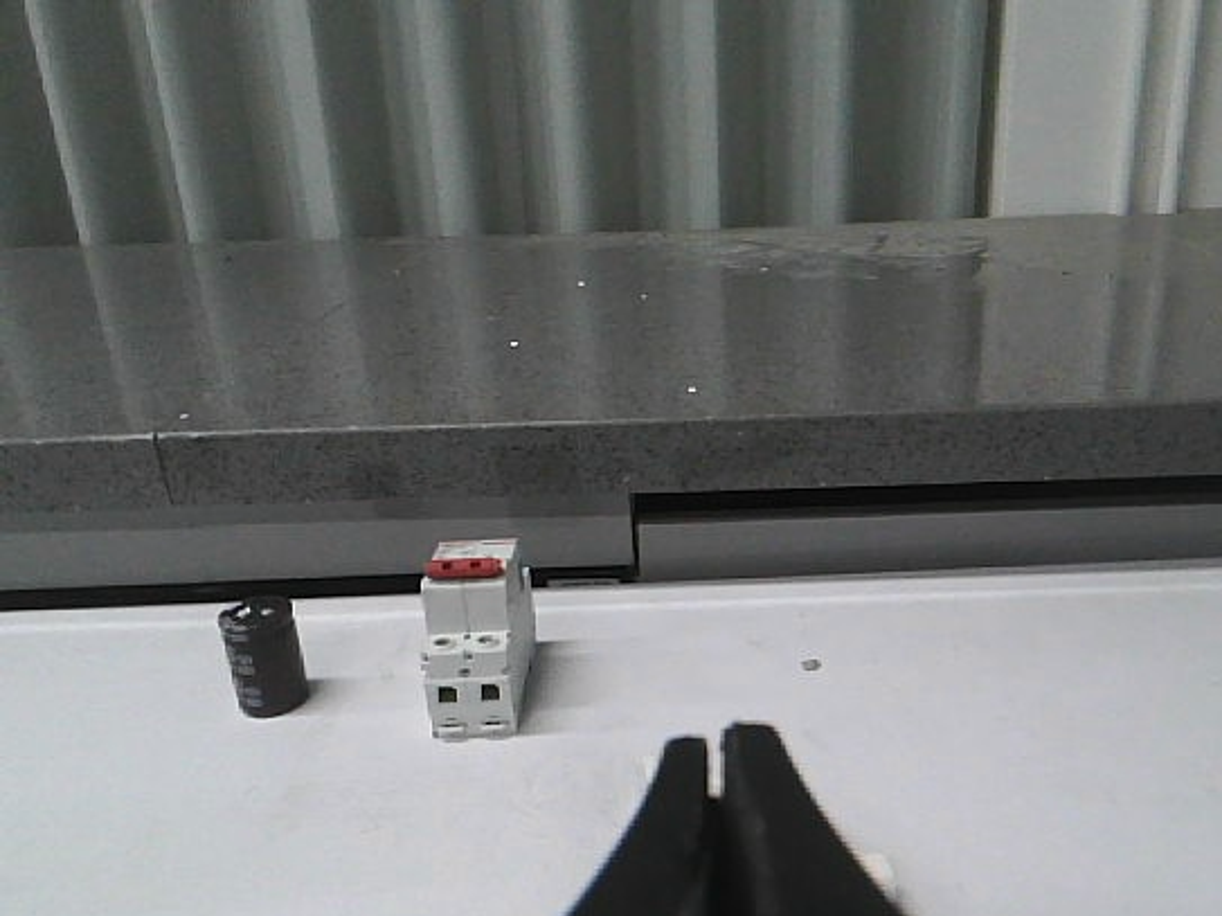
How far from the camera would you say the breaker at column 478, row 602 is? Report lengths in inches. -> 18.1
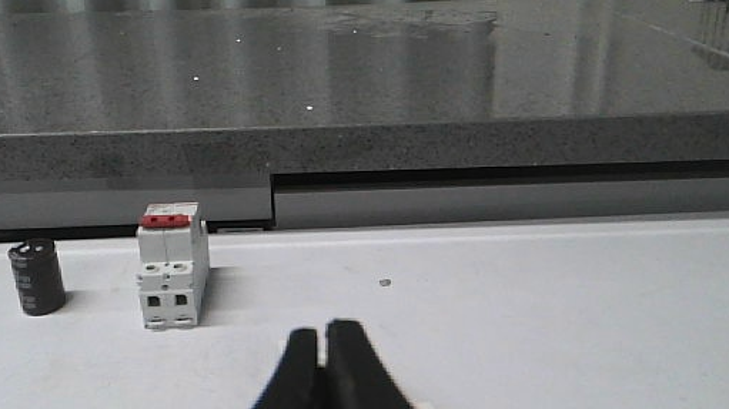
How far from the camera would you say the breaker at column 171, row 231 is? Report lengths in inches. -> 18.0
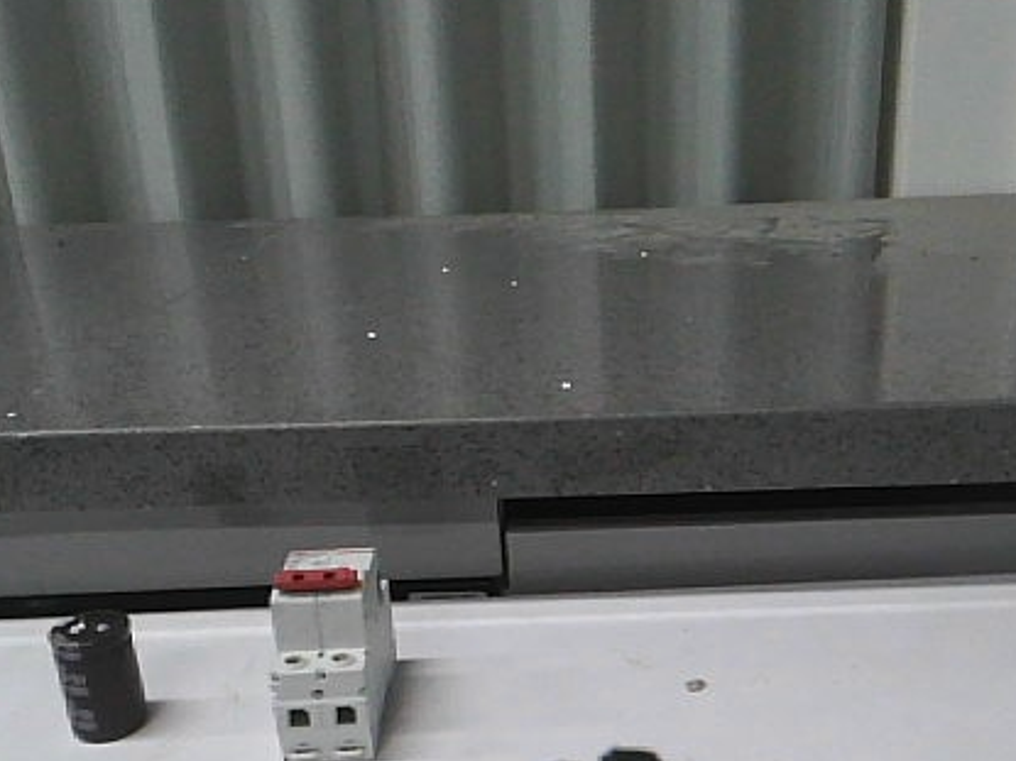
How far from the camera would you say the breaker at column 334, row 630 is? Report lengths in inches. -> 18.1
